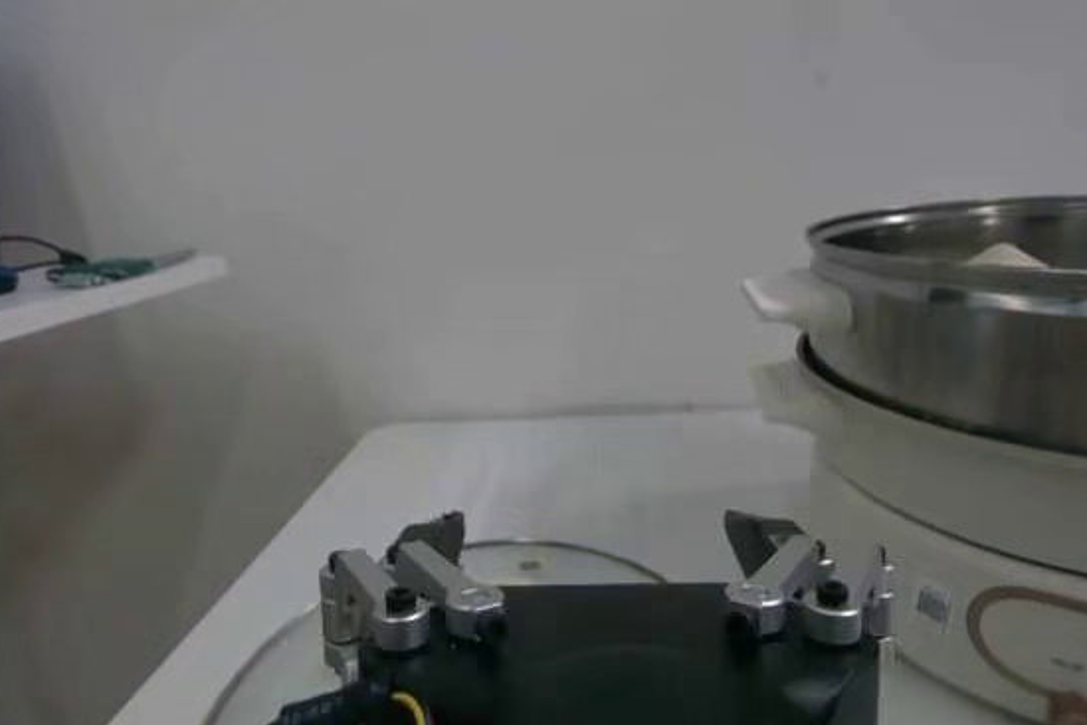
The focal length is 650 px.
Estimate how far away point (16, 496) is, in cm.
83.1
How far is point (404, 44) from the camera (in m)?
0.626
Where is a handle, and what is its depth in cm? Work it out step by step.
Position in the image: (796, 300)
Endpoints: (751, 301), (850, 301)
Apparent size = 850 − 751 = 99 px
True size ≈ 5.0 cm
Depth = focal length × true size / apparent size = 650 × 5.0 / 99 = 32.8 cm
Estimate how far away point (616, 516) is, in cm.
51.6
